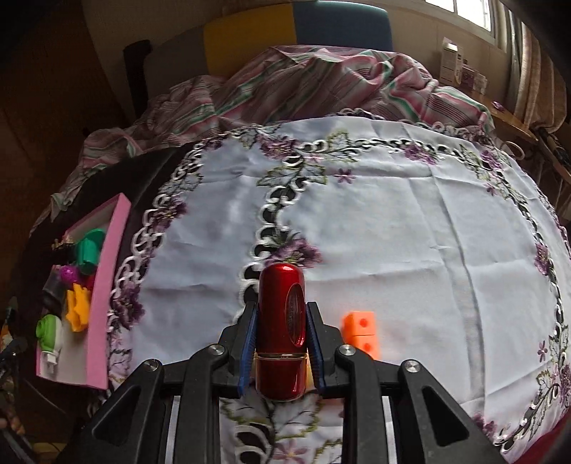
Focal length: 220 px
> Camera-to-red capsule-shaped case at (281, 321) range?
It's about 10.3 centimeters away.
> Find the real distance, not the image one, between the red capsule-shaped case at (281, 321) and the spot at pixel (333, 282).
It's about 10.8 centimeters.
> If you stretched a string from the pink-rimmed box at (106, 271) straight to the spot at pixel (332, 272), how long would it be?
Just about 27.7 centimeters.
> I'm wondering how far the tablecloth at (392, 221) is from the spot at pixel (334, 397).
Estimated: 21.3 centimeters.
